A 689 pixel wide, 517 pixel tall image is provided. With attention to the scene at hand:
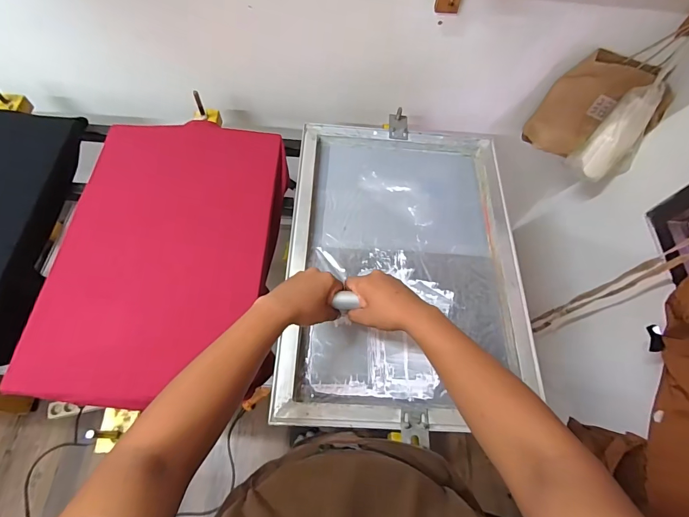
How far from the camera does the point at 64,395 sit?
2.086 ft

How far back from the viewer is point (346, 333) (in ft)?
2.23

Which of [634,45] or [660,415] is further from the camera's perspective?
[634,45]

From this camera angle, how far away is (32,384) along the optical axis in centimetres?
61.8

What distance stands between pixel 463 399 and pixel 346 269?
1.200 ft

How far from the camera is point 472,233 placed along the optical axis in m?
0.81

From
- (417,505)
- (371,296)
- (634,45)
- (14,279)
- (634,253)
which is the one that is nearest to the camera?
(417,505)

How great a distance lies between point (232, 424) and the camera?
4.435 ft

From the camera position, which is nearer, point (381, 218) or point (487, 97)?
point (381, 218)

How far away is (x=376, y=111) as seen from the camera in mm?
1044

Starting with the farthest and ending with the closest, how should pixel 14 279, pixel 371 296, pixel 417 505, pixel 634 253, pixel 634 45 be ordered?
pixel 634 253 → pixel 634 45 → pixel 14 279 → pixel 371 296 → pixel 417 505

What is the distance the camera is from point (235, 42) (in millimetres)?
904

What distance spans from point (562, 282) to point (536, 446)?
3.534ft

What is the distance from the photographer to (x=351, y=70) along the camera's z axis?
961 mm

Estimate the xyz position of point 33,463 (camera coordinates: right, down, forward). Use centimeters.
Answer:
(-107.9, 71.2, 128.1)

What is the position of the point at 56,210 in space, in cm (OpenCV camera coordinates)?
(-63.9, -10.7, 81.9)

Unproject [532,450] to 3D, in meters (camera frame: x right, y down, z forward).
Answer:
(0.181, 0.184, 0.354)

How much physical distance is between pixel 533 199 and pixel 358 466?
1.28 m

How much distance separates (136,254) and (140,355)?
0.21 m

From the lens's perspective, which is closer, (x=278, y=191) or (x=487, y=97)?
(x=278, y=191)

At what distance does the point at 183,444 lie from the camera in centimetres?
36.9

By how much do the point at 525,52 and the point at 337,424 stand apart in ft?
3.08

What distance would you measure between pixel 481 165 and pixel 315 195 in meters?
0.40
